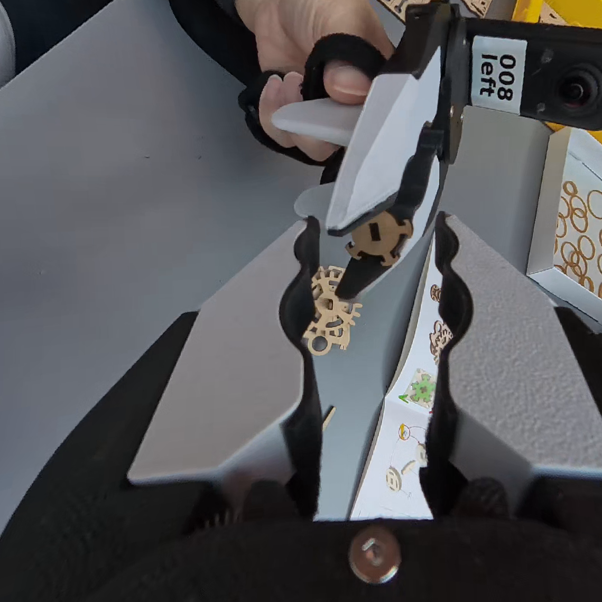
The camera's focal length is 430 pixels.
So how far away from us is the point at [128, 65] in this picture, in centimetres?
~28 cm

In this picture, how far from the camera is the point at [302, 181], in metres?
~0.31 m

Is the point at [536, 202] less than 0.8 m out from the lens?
yes

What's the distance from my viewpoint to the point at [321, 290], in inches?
~11 in

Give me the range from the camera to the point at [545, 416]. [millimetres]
~66 mm

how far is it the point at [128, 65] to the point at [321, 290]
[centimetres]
~19 cm

